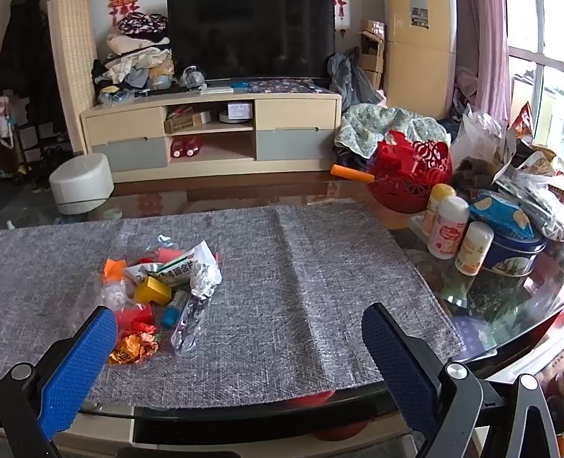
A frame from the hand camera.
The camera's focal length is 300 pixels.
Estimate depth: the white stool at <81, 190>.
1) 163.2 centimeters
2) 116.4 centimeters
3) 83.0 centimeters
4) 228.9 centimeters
2
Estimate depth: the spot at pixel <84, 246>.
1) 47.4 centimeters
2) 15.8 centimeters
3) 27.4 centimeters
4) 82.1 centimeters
1
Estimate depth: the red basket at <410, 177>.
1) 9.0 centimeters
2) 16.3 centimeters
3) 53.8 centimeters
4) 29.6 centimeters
3
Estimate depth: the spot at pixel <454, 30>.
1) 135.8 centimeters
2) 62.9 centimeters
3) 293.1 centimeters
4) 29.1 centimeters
1
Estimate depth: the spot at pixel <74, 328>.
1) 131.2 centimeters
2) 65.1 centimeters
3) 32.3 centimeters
3
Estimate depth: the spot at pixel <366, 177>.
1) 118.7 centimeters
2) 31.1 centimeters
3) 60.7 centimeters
3
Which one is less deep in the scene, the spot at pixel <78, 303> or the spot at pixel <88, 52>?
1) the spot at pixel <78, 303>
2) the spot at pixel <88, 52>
1
